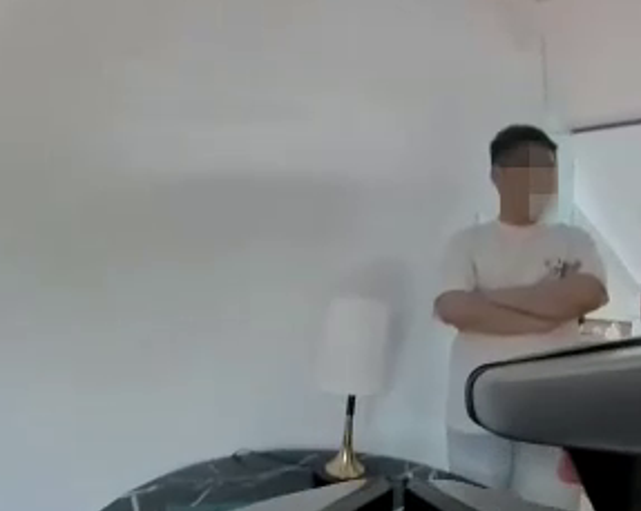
Prompt: Which of these is closer to the viewer: the point at (273, 159) or the point at (141, 355)?
Response: the point at (141, 355)

Prompt: Which of these is closer to the viewer: the point at (476, 440) or the point at (633, 219)?
Response: the point at (476, 440)

Prompt: Which of these is closer to the viewer: the point at (505, 193) or the point at (432, 322)?
Response: the point at (505, 193)

